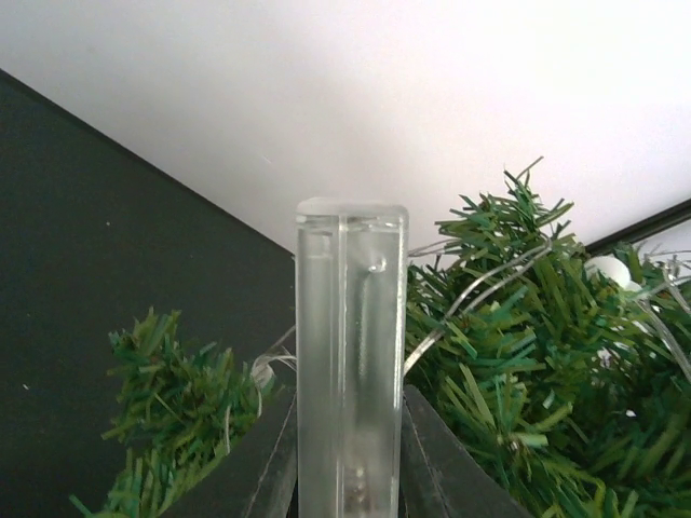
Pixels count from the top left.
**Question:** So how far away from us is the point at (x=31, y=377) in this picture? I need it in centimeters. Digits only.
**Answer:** 26.5

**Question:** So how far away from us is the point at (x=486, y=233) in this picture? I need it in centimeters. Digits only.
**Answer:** 17.1

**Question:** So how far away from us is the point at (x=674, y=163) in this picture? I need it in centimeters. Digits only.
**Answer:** 70.5

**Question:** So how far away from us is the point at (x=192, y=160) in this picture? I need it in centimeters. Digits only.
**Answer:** 49.8

